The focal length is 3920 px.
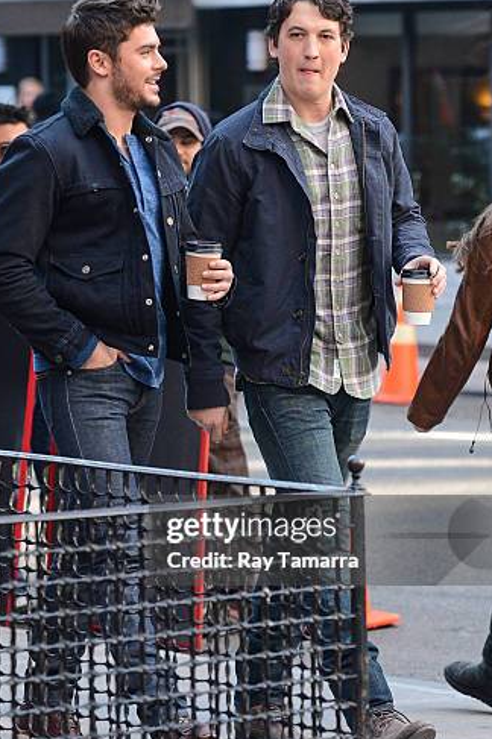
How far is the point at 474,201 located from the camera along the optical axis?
168ft

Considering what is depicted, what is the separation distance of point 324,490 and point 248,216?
327 centimetres

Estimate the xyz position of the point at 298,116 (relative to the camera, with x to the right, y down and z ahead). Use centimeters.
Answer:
(15, -73, 1127)

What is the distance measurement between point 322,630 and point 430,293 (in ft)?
8.84

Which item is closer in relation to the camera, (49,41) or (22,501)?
(22,501)

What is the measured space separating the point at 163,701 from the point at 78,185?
332 cm

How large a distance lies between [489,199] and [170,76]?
753 cm

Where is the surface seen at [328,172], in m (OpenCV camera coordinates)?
(0.24, -0.56, 11.14)

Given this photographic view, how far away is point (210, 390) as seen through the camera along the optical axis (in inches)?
445

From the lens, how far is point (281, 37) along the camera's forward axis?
11.3 meters

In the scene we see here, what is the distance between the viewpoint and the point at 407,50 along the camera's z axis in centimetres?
5290

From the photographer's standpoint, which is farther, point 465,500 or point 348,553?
point 465,500

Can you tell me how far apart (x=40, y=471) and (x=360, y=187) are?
2.73 m

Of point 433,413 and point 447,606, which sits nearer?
point 433,413

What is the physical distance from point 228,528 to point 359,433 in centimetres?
356

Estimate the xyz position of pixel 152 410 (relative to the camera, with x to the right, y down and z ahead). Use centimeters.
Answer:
(-27, 12, 1139)

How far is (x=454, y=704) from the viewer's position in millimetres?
12796

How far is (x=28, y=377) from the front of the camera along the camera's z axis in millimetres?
15303

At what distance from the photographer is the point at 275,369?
10980 mm

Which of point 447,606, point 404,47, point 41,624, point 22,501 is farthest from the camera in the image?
point 404,47

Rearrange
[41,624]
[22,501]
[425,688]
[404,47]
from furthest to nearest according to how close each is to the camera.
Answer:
1. [404,47]
2. [425,688]
3. [22,501]
4. [41,624]

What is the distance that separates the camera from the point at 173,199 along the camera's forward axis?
36.8ft

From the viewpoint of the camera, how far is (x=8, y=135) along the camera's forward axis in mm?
16073
